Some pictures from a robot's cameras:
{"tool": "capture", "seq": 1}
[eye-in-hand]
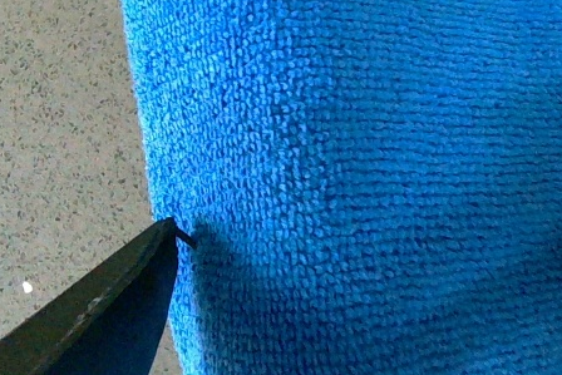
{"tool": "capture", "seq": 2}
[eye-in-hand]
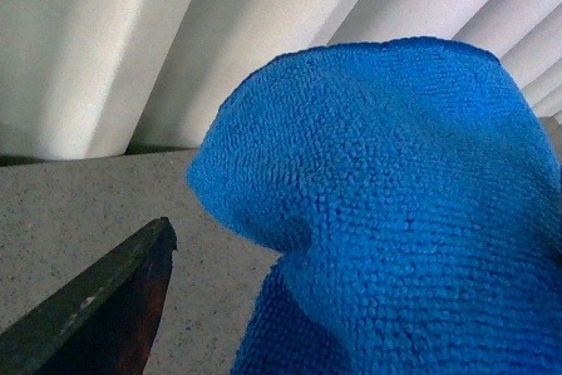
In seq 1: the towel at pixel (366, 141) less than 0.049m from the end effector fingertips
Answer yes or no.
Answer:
Yes
